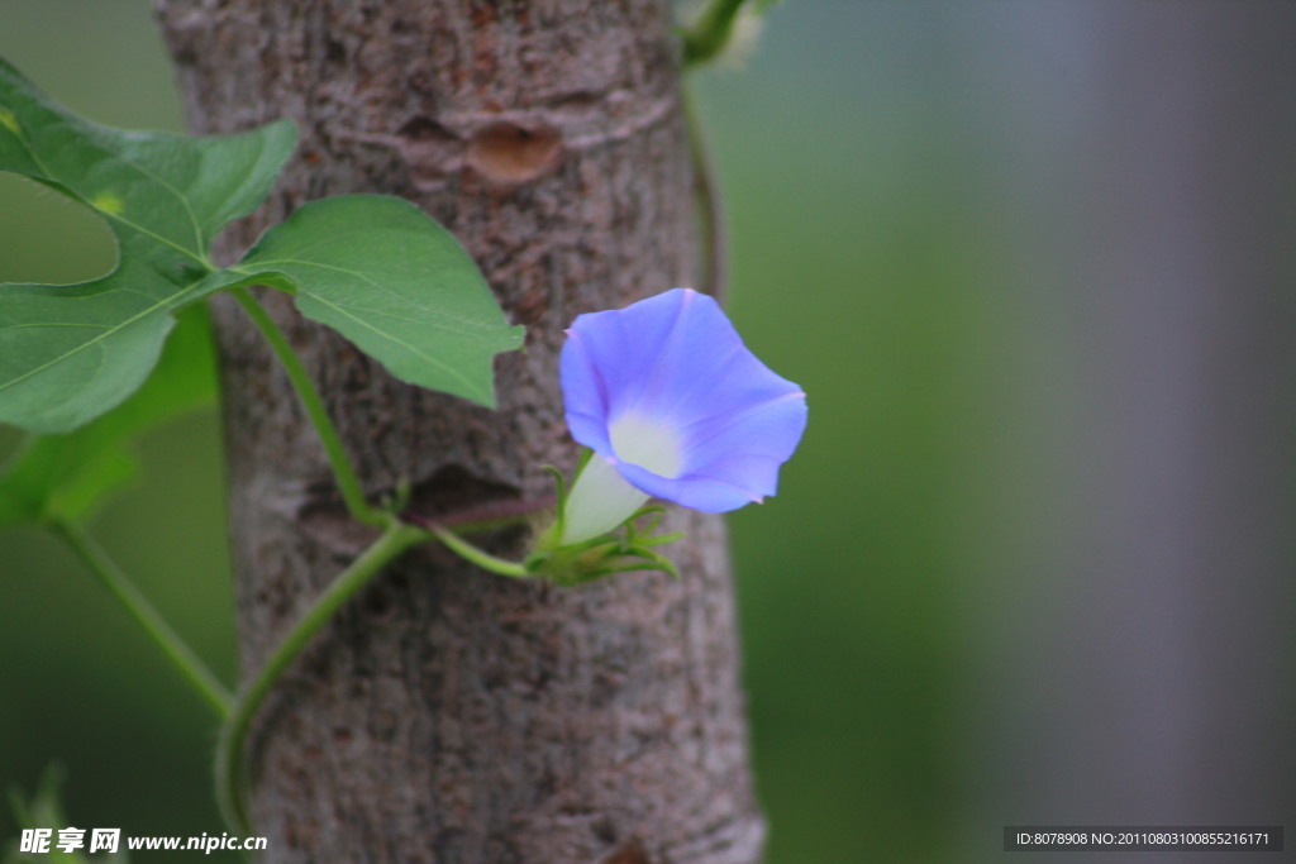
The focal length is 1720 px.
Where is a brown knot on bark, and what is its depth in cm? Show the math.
Location: (514, 153)
Edge pixels: (468, 156), (561, 149)
Size in the image = sqrt((561 - 468)^2 + (156 - 149)^2) = 93 px
True size: about 1.7 cm
Distance = focal length * true size / size in the image = 1720 * 1.7 / 93 = 31.4 cm
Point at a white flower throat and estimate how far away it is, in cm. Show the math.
Location: (608, 483)
Edge pixels: (563, 543), (665, 424)
Size in the image = sqrt((665 - 563)^2 + (543 - 424)^2) = 157 px
True size: about 2.4 cm
Distance = focal length * true size / size in the image = 1720 * 2.4 / 157 = 26.3 cm
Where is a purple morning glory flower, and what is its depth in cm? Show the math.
Location: (670, 413)
Edge pixels: (567, 418), (805, 407)
Size in the image = sqrt((805 - 567)^2 + (418 - 407)^2) = 238 px
True size: about 3.6 cm
Distance = focal length * true size / size in the image = 1720 * 3.6 / 238 = 26.0 cm
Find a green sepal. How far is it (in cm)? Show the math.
Location: (605, 552)
Edge pixels: (527, 569), (684, 535)
Size in the image = sqrt((684 - 527)^2 + (569 - 535)^2) = 161 px
True size: about 2.5 cm
Distance = focal length * true size / size in the image = 1720 * 2.5 / 161 = 26.7 cm
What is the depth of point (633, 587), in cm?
32.3
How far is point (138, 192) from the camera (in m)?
0.30
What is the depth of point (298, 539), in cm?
32.1
